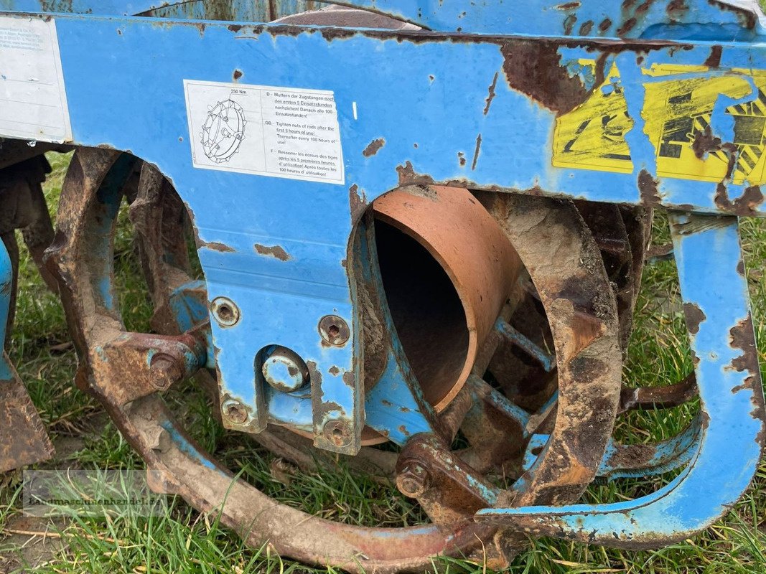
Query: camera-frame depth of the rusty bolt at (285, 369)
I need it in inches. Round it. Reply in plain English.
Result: 44 inches, roughly.
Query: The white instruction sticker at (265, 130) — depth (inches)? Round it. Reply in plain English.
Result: It's 40 inches away.
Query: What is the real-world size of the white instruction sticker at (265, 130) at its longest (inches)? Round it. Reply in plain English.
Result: Looks like 5 inches.
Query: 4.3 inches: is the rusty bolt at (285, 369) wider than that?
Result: nope
